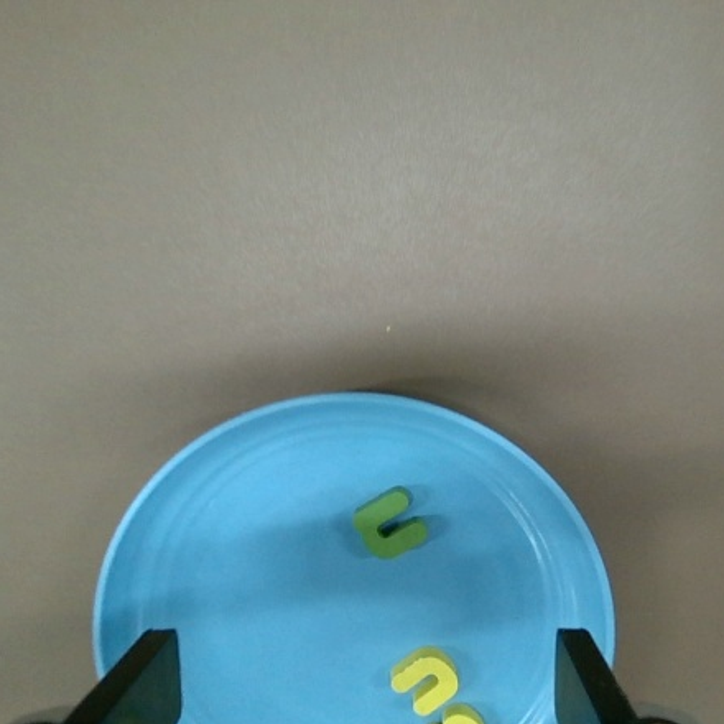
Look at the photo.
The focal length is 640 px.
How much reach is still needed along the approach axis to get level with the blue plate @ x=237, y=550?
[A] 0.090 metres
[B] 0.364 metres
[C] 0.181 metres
A
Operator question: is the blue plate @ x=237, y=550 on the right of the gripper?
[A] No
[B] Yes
A
